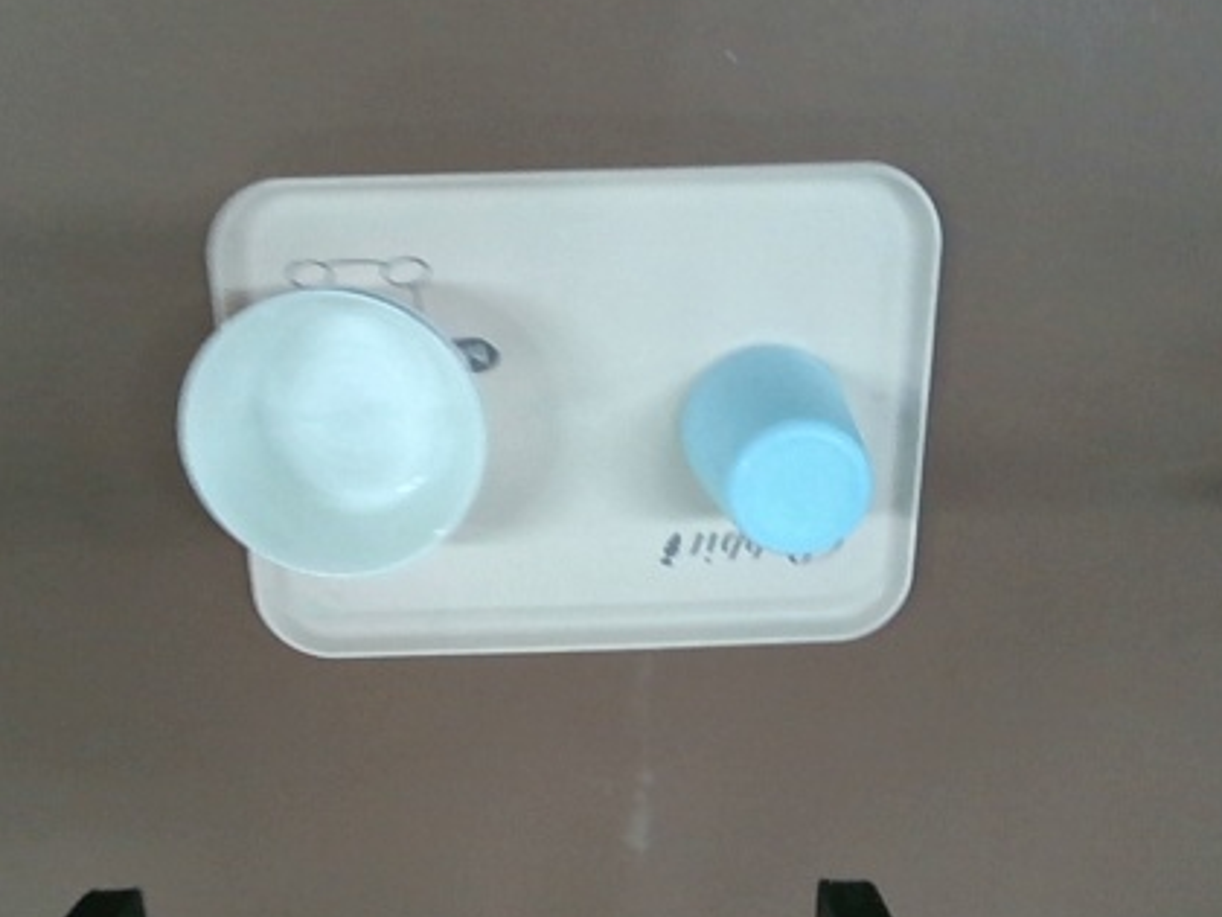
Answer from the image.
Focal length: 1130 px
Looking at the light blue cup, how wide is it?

about 6.3 centimetres

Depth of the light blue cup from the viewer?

about 42.5 centimetres

